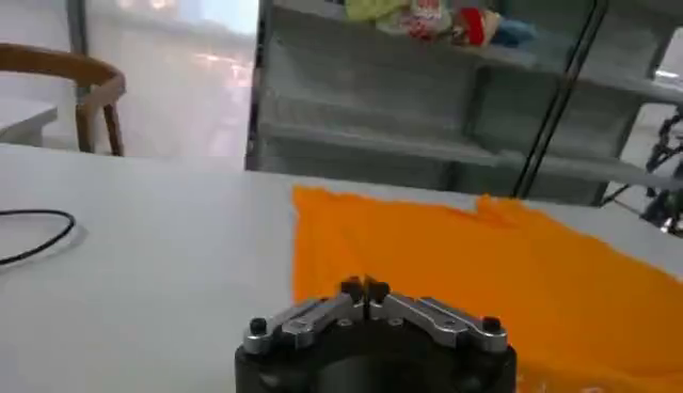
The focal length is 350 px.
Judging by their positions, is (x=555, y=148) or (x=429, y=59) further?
(x=555, y=148)

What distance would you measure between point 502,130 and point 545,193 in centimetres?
72.0

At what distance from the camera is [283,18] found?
4.214 feet

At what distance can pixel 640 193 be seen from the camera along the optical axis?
1993mm

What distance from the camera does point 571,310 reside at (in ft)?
1.28

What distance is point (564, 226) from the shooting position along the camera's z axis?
61.5cm

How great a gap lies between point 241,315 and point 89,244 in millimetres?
170

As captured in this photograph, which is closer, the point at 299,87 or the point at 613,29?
the point at 299,87

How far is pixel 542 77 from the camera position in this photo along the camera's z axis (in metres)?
1.20

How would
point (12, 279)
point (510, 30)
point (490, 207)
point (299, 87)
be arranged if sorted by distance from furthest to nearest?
point (299, 87) > point (510, 30) > point (490, 207) > point (12, 279)

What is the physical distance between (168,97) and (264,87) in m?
0.48

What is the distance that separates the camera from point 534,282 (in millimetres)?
428

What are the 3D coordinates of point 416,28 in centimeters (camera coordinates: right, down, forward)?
(21.5, -50.2, 102.0)

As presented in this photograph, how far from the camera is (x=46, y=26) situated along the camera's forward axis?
53.29 inches

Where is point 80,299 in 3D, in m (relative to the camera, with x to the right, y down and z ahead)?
(-0.203, 0.076, 0.270)

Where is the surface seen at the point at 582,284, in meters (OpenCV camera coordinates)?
(0.307, 0.107, 0.448)

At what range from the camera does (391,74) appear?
1451 mm

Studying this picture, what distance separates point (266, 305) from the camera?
30.4 centimetres

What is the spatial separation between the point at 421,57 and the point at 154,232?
134.9 cm

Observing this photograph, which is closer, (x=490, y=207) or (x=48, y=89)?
(x=490, y=207)

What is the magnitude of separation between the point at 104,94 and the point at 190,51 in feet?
1.66

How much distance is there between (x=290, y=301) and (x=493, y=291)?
0.23 m

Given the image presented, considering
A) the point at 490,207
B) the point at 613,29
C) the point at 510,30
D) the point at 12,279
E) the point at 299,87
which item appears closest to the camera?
the point at 12,279
